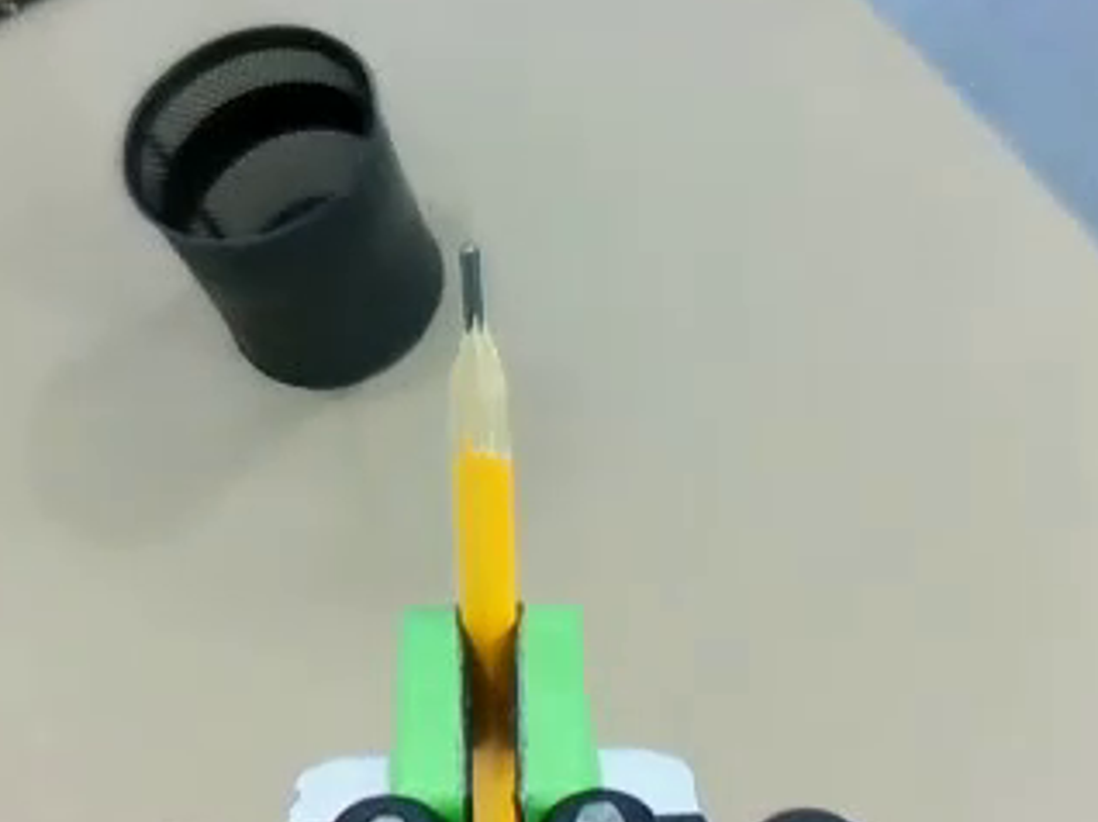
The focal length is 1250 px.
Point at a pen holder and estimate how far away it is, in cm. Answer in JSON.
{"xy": [260, 167], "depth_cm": 41.9}
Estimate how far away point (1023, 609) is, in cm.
36.0
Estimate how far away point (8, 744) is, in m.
0.396
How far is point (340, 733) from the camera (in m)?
0.381
